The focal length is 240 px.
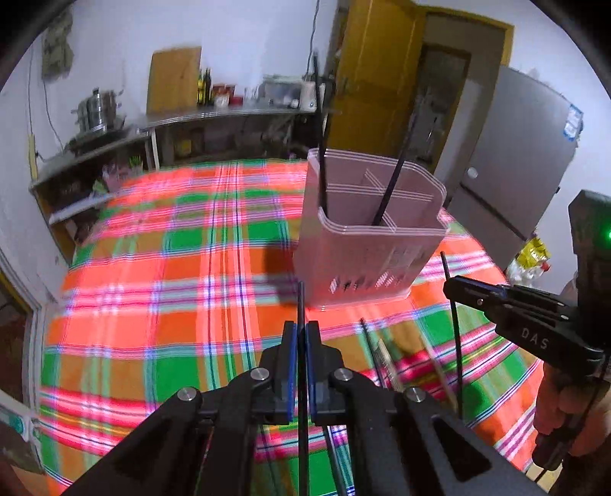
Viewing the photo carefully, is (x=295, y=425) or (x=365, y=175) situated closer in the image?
(x=295, y=425)

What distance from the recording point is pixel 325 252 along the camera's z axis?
8.01 inches

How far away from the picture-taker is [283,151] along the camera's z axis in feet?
5.049

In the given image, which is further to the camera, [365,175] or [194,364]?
[365,175]

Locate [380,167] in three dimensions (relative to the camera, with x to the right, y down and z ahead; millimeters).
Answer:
(87, -95, 253)

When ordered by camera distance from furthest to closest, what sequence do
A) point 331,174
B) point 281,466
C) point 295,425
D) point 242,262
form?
point 242,262 → point 331,174 → point 295,425 → point 281,466

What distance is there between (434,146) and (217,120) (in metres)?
3.413

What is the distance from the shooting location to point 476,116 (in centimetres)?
190.5

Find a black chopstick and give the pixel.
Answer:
[301,382]

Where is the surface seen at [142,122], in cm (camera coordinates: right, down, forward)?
(-85.7, -69.4, 89.0)

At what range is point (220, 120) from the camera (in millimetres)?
1295

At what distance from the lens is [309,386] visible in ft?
0.239

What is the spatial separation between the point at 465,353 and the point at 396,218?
0.193 m

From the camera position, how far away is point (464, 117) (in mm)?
2058

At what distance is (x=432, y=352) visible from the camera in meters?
0.222

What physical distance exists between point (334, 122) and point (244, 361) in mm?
1622

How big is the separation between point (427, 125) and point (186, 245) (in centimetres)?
409.1

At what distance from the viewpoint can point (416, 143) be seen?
126.09 inches
